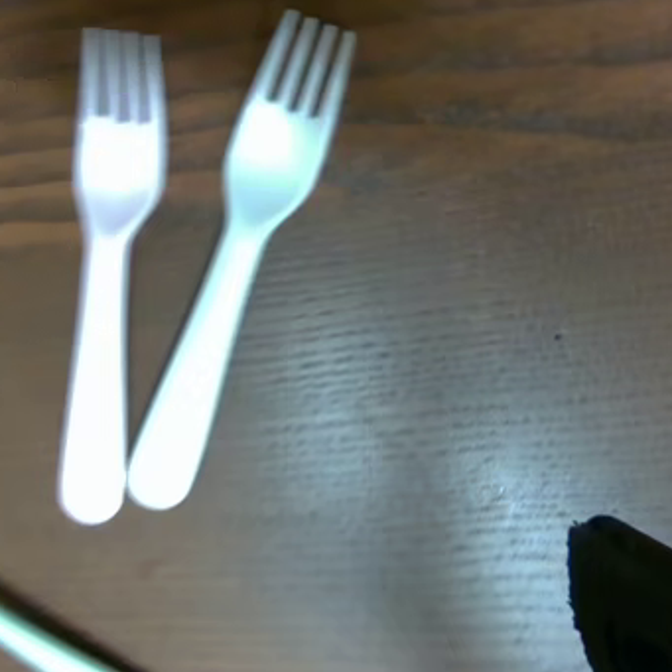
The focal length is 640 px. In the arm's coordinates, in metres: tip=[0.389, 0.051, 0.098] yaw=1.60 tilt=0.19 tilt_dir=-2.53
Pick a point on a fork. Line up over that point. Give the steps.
Fork: at (280, 140)
Spot straight below the gripper: (295, 326)
Error right in the picture ≈ -0.005 m
Error up in the picture ≈ 0.056 m
Picture right, in the arm's axes = (cos(yaw), sin(yaw)) = (cos(1.60), sin(1.60)) = (-0.029, 1.000)
Picture up, in the arm's axes = (-sin(yaw), cos(yaw)) = (-1.000, -0.029)
Move = error right × picture right + error up × picture up = -0.005 × (-0.029, 1.000) + 0.056 × (-1.000, -0.029) = (-0.056, -0.007) m
New position = tip + move = (0.389, 0.051) + (-0.056, -0.007) = (0.333, 0.044) m
Length of the move = √((-0.056)² + (-0.007)²) = 0.056 m
Already lined up (within 0.02 m)? 0.056 ≥ 0.02, so no
